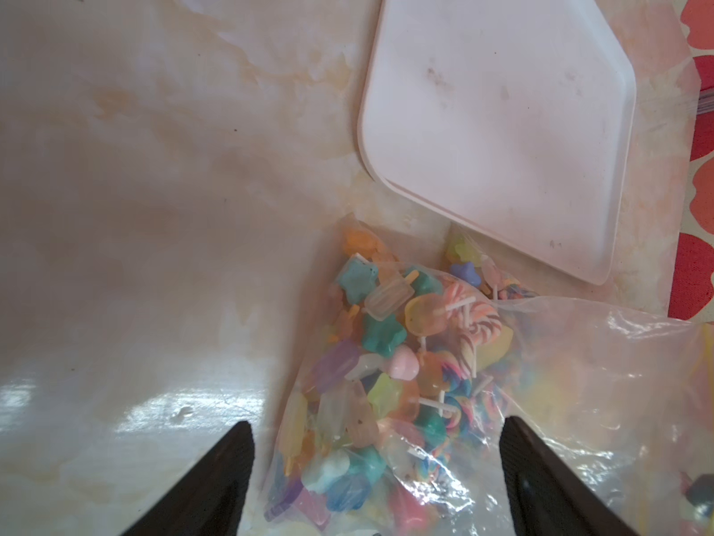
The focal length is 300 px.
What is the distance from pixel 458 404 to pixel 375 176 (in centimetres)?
13.4

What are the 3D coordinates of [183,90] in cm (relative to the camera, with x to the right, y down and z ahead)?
(-8.0, -7.6, 14.2)

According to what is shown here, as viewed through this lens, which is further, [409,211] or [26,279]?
[409,211]

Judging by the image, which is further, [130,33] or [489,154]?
[489,154]

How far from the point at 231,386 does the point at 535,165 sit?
1.010 feet

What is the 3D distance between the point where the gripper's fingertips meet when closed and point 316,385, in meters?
0.062

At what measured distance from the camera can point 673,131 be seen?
49.7 cm

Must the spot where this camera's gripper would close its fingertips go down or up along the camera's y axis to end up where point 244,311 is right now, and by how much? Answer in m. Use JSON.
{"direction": "up", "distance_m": 0.028}

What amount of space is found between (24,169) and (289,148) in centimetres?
10.3

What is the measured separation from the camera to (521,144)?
0.878 ft

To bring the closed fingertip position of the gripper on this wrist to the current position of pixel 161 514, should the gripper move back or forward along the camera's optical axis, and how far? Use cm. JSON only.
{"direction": "back", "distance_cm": 3.2}

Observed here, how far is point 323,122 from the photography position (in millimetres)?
174

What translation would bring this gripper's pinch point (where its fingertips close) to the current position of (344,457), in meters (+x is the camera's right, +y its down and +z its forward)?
(-0.011, 0.035, 0.048)

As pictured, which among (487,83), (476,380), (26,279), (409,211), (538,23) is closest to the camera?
(26,279)

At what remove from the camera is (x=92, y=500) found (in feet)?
0.451

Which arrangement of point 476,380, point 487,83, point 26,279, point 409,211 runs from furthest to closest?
point 487,83, point 409,211, point 476,380, point 26,279

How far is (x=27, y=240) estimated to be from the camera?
0.398ft

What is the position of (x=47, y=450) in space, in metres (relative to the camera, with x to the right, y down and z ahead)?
(-0.125, 0.069, 0.129)

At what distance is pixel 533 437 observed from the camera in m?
0.080

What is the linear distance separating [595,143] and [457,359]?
1.138 ft

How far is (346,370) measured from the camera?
148 mm

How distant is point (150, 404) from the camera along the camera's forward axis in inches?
5.71

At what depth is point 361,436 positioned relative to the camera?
0.146m

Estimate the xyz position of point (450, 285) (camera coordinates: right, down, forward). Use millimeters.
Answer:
(53, 9, 166)

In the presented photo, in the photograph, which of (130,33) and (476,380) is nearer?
(130,33)

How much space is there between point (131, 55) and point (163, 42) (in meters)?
0.014

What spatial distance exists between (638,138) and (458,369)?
1.640ft
